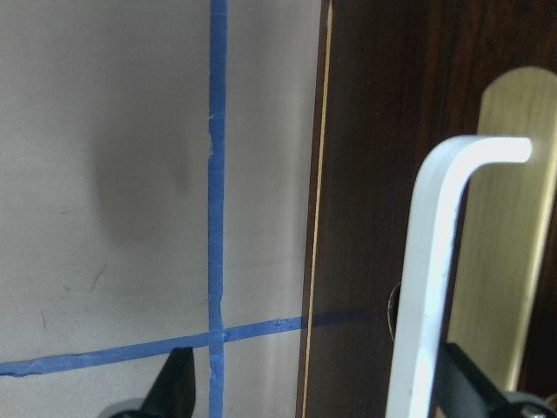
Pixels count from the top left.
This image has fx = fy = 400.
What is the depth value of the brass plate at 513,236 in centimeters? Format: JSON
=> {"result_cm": 12.5}
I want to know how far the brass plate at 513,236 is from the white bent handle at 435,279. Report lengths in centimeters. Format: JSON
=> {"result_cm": 2.9}
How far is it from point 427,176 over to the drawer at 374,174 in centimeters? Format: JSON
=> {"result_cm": 8.9}
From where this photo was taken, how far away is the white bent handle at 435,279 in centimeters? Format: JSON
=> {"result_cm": 11.9}
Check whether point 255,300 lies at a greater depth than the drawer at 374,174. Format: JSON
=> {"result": true}
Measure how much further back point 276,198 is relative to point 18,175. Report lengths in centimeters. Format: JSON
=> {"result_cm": 5.7}
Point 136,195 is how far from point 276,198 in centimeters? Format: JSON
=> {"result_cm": 8.9}
